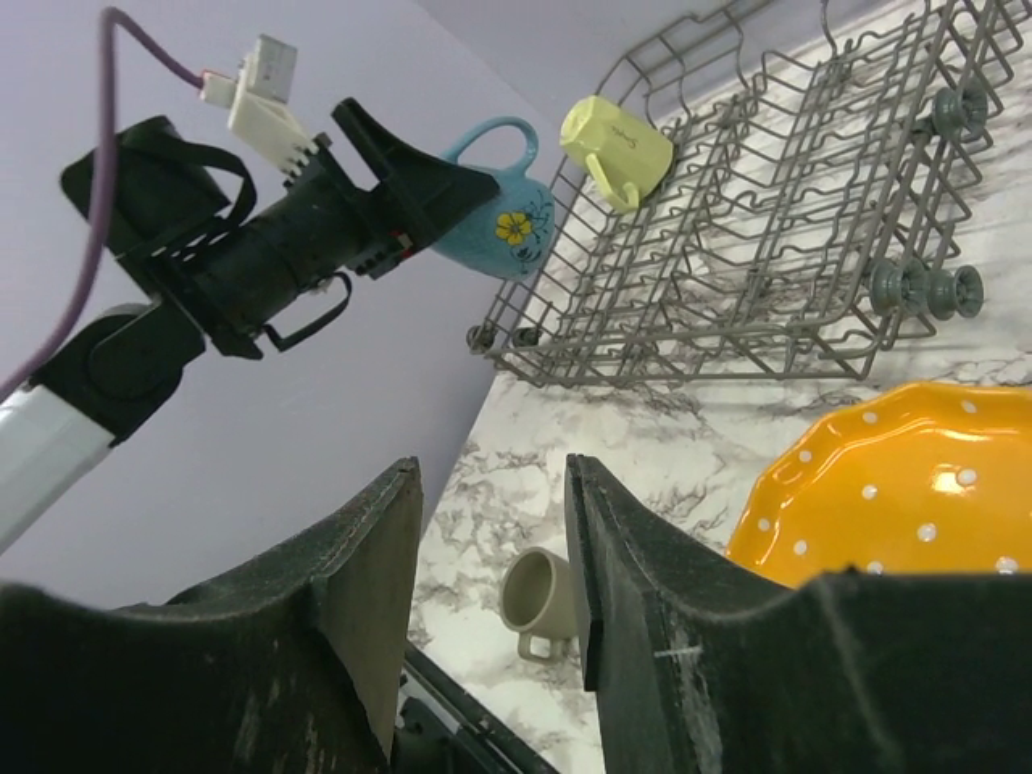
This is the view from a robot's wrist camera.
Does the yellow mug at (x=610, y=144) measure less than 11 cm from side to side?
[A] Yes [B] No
[A]
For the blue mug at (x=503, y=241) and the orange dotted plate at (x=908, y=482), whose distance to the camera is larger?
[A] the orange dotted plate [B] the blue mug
[B]
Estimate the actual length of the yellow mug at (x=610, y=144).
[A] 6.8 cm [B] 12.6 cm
[B]
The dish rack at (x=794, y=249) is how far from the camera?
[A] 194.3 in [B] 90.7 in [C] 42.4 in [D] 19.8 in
[D]
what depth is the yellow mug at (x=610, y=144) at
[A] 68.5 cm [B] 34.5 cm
[A]
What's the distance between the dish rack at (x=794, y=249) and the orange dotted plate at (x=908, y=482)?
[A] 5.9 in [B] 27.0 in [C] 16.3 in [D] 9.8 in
[D]
